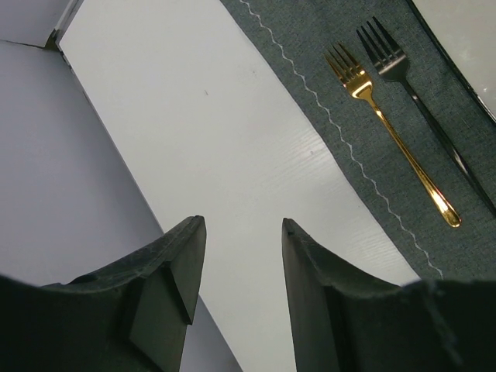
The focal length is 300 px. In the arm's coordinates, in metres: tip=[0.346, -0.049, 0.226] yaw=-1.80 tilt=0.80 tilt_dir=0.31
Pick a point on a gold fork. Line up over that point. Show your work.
Gold fork: pixel (357, 81)
Going straight down, the gripper lands at: (339, 166)
Offset right in the image ≈ 0.013 m
Offset up in the image ≈ 0.087 m
Image right, in the arm's axes = (cos(yaw), sin(yaw)) = (cos(-1.80), sin(-1.80)) = (-0.227, -0.974)
Image up, in the arm's axes = (-sin(yaw), cos(yaw)) = (0.974, -0.227)
Move = offset right × image right + offset up × image up = 0.013 × (-0.227, -0.974) + 0.087 × (0.974, -0.227) = (0.082, -0.032) m
New position = tip + move = (0.346, -0.049) + (0.082, -0.032) = (0.428, -0.081) m
Length of the move = √(0.082² + (-0.032)²) = 0.088 m
Lined up already (within 0.02 m)? 0.088 ≥ 0.02, so no
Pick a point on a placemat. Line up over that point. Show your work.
Placemat: pixel (291, 31)
Going straight down, the gripper lands at: (339, 166)
Offset right in the image ≈ -0.059 m
Offset up in the image ≈ 0.142 m
Image right, in the arm's axes = (cos(yaw), sin(yaw)) = (cos(-1.80), sin(-1.80)) = (-0.227, -0.974)
Image up, in the arm's axes = (-sin(yaw), cos(yaw)) = (0.974, -0.227)
Move = offset right × image right + offset up × image up = -0.059 × (-0.227, -0.974) + 0.142 × (0.974, -0.227) = (0.152, 0.025) m
New position = tip + move = (0.346, -0.049) + (0.152, 0.025) = (0.498, -0.024) m
Length of the move = √(0.152² + 0.025²) = 0.154 m
Lined up already (within 0.02 m)? 0.154 ≥ 0.02, so no
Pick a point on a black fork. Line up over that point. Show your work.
Black fork: pixel (388, 57)
Going straight down, the gripper lands at: (339, 166)
Offset right in the image ≈ 0.040 m
Offset up in the image ≈ 0.108 m
Image right, in the arm's axes = (cos(yaw), sin(yaw)) = (cos(-1.80), sin(-1.80)) = (-0.227, -0.974)
Image up, in the arm's axes = (-sin(yaw), cos(yaw)) = (0.974, -0.227)
Move = offset right × image right + offset up × image up = 0.040 × (-0.227, -0.974) + 0.108 × (0.974, -0.227) = (0.096, -0.063) m
New position = tip + move = (0.346, -0.049) + (0.096, -0.063) = (0.442, -0.112) m
Length of the move = √(0.096² + (-0.063)²) = 0.115 m
Lined up already (within 0.02 m)? 0.115 ≥ 0.02, so no
